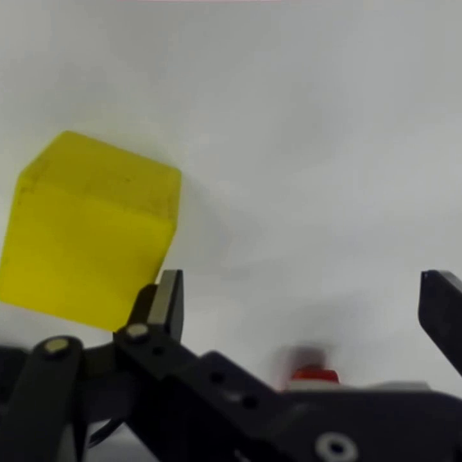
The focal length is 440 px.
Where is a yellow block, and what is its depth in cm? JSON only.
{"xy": [92, 220], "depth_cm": 13.6}
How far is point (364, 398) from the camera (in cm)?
8.6
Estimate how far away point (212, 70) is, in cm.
16.4
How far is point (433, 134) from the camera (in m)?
0.178
